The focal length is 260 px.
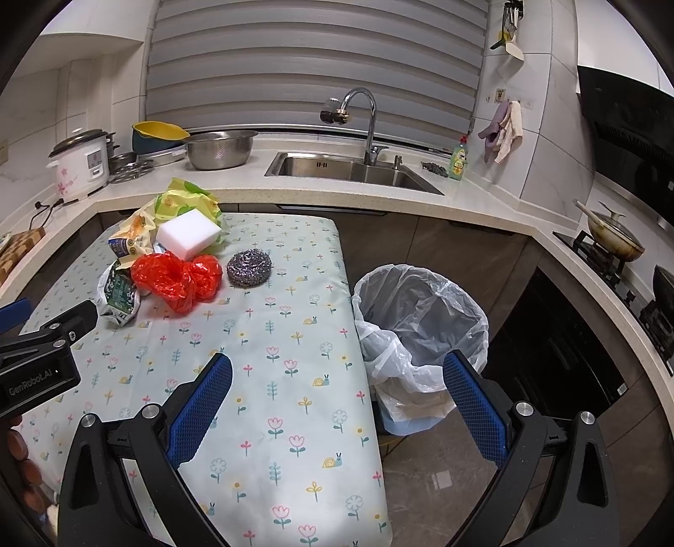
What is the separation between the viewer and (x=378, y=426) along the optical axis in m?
0.364

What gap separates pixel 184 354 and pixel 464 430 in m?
1.130

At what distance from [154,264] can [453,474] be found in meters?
1.156

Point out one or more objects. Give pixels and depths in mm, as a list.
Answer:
- lined bin (421, 312): 535 mm
- red bag (177, 277): 309 mm
- table (295, 337): 335 mm
- steel scourer (250, 267): 395 mm

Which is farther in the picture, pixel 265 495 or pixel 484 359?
pixel 484 359

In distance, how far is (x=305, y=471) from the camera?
0.200m

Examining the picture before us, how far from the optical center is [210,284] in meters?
0.355

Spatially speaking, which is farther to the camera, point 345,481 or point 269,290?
point 269,290

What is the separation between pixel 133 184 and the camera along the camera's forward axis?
62.0 cm

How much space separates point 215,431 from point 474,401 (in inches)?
9.83

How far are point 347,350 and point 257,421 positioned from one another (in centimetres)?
14.5

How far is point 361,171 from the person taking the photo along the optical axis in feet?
3.446

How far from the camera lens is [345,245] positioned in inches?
29.45

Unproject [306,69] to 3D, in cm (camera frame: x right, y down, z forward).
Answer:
(-14.2, -93.5, 85.0)

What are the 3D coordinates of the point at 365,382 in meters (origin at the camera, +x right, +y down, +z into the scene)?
(0.032, 0.119, 0.297)

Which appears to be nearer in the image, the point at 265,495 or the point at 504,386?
the point at 265,495

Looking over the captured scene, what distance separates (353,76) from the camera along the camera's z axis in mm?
896

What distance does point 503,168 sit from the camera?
0.904 meters
